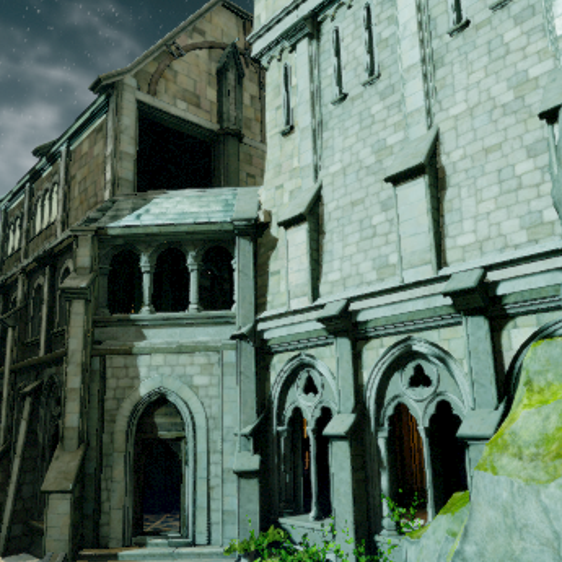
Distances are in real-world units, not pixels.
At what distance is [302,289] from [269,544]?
21.2ft

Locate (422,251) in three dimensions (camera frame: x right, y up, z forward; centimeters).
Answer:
(285, 57, 1045)

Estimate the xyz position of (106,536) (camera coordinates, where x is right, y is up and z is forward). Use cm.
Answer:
(-448, -662, 1318)

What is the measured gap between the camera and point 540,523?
6502 millimetres

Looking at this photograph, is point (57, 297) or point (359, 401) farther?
point (57, 297)

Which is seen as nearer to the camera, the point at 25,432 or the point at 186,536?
the point at 186,536

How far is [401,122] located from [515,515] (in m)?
8.60

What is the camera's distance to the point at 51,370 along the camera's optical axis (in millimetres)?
15404

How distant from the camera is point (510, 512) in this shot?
6.88 meters

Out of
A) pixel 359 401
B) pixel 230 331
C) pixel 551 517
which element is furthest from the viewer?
pixel 230 331

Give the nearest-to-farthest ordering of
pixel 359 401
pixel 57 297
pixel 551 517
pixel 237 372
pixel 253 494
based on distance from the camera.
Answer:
pixel 551 517 → pixel 359 401 → pixel 253 494 → pixel 237 372 → pixel 57 297

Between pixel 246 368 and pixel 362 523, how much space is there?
4821 mm

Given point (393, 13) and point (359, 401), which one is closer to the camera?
point (359, 401)

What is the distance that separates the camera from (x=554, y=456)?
21.8 feet

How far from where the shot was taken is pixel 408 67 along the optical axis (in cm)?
1204

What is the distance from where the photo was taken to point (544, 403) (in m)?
7.54

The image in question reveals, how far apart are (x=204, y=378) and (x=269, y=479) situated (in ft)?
10.4

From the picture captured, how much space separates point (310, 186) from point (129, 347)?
6604 mm

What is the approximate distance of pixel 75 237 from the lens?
600 inches

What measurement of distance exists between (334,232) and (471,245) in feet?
12.3

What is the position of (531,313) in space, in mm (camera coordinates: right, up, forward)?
(4359, -582, 8970)

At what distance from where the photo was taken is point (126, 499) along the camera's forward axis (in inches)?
526

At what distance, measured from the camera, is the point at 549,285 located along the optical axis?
339 inches
